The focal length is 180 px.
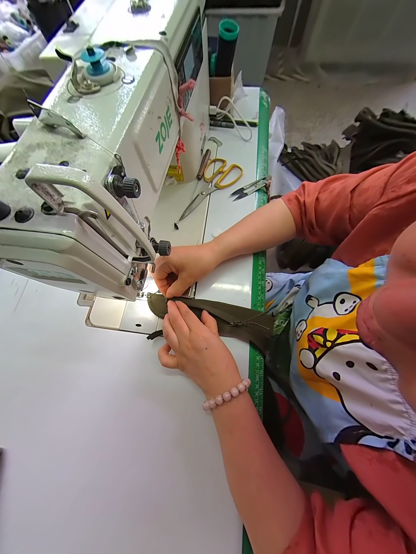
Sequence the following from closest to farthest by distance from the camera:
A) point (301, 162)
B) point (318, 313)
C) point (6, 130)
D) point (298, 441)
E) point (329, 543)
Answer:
point (329, 543), point (318, 313), point (298, 441), point (6, 130), point (301, 162)

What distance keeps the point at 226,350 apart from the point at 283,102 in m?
2.74

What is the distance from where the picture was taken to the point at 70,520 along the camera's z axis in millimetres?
233

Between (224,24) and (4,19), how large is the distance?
6.996 feet

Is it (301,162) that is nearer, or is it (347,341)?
(347,341)

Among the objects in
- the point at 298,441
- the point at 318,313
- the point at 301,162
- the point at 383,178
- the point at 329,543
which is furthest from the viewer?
the point at 301,162

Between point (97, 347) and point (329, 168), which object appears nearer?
point (97, 347)

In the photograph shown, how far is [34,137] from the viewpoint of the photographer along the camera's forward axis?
145mm

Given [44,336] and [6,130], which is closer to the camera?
[44,336]

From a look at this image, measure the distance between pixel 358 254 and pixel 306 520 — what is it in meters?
0.31

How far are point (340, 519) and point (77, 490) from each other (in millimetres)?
322

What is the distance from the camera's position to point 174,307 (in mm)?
291

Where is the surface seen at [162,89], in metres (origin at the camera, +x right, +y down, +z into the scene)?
(-0.050, -0.207, 0.200)

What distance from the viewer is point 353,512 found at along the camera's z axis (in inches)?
7.19

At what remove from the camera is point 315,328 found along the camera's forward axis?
10.50 inches

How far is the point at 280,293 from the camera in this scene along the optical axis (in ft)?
1.56

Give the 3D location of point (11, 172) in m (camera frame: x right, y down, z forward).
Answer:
(-0.144, -0.077, 0.133)

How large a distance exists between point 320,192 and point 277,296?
260 millimetres

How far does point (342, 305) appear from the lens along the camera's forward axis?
25.8 centimetres

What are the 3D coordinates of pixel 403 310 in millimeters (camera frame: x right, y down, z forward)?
(72, 12, 67)

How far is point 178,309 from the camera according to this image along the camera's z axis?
0.947 ft

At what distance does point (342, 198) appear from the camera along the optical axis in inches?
10.00

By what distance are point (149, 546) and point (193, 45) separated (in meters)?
0.68
